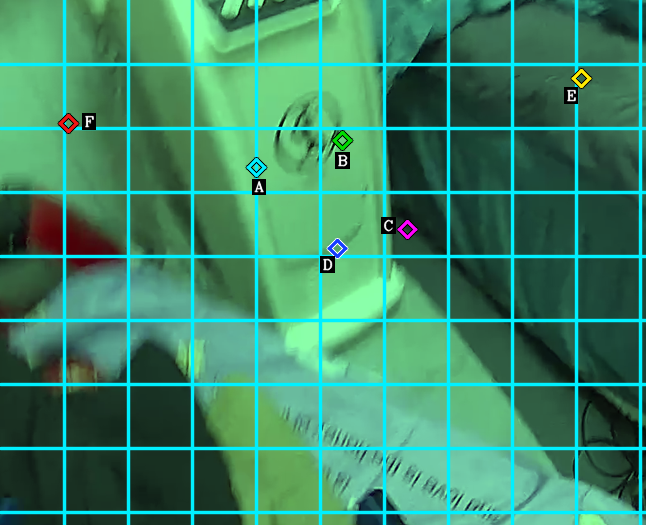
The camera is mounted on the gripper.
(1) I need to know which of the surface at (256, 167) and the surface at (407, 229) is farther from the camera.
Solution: The surface at (407, 229)
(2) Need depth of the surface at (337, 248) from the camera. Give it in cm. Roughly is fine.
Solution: 115cm
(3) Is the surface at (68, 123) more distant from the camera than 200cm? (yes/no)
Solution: No
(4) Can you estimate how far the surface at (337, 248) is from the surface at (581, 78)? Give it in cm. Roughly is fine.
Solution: 66cm
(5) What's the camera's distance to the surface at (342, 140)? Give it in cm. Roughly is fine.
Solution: 96cm
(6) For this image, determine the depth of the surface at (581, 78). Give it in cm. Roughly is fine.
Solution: 86cm
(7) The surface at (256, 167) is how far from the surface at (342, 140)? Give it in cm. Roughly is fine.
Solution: 19cm
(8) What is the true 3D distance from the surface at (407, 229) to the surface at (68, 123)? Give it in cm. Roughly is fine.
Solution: 100cm
